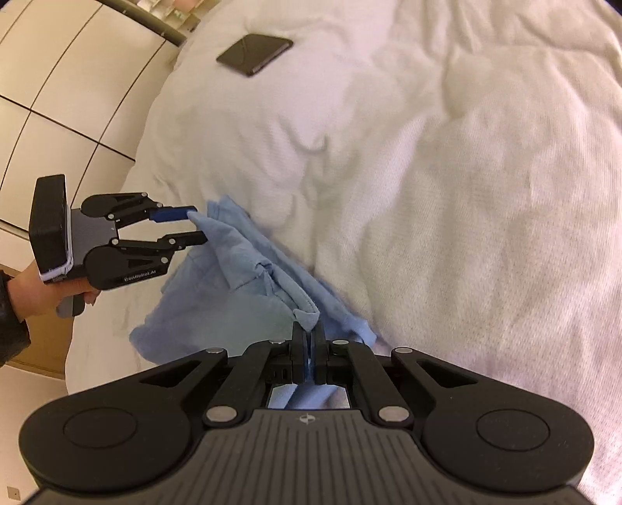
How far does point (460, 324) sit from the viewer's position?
0.150 m

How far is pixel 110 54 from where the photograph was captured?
962 millimetres

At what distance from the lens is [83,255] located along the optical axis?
18.2 cm

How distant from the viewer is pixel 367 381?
0.234 feet

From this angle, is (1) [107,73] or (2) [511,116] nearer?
(2) [511,116]

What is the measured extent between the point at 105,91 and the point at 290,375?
1690mm

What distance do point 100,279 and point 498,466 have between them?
26.2 cm

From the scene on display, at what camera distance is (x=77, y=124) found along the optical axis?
1018mm

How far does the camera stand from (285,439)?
0.164 ft

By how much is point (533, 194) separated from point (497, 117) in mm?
74

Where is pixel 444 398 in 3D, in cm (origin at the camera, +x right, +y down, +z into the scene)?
(3.3, 3.2, 5.9)

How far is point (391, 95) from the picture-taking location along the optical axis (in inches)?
8.40

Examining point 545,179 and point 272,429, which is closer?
point 272,429

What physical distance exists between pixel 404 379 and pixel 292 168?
0.707ft

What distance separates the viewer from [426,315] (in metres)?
0.166

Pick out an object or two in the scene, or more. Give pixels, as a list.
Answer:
- bed cover [467, 194]
- phone [255, 53]
- garment [241, 280]

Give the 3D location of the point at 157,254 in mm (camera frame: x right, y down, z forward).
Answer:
(-133, -9, 235)

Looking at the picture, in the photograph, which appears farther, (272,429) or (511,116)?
(511,116)
